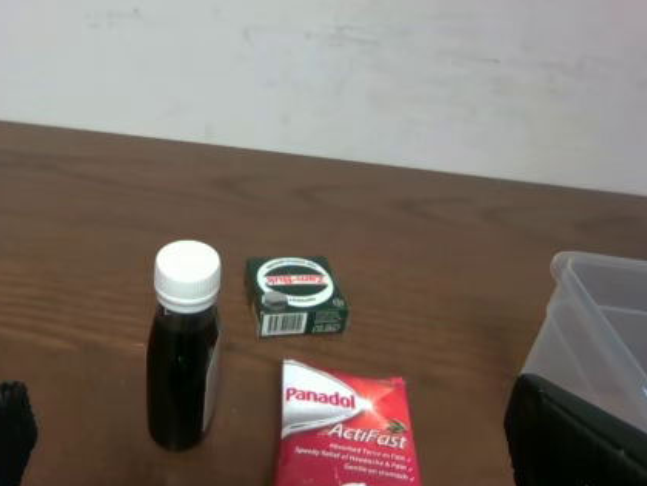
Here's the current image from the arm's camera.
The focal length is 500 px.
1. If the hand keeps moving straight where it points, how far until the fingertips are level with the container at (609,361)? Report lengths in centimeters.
11.4
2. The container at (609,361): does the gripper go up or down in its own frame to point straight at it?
down
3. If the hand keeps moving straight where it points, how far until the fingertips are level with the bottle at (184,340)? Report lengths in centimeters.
11.2
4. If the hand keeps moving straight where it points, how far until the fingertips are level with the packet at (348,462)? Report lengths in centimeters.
9.1
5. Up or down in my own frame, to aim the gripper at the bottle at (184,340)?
down
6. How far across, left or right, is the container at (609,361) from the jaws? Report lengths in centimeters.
right 16.9
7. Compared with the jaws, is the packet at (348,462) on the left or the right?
right
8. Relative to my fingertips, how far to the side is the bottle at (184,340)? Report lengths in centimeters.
left 3.3
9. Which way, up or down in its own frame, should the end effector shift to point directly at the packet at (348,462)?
down
